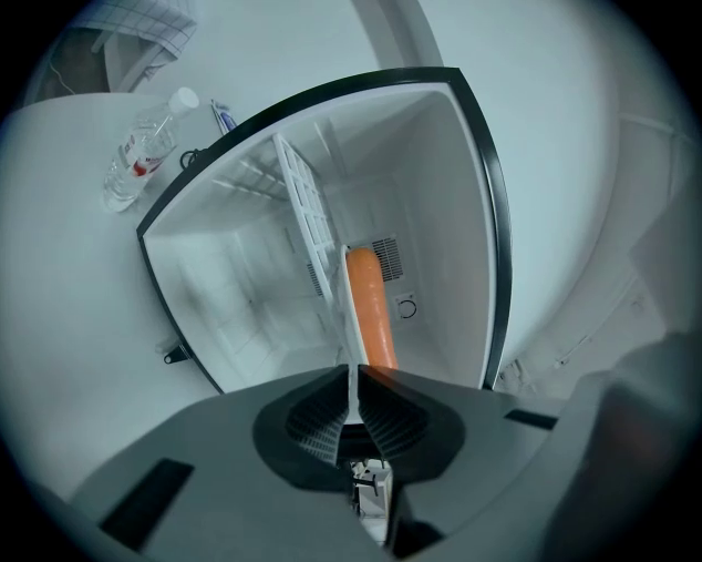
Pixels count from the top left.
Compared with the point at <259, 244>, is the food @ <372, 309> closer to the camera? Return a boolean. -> true
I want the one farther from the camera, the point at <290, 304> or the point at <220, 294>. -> point at <290, 304>
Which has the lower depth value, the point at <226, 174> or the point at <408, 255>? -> point at <226, 174>
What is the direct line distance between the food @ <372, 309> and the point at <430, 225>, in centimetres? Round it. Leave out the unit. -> 16
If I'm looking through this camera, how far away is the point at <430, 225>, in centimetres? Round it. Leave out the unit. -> 23
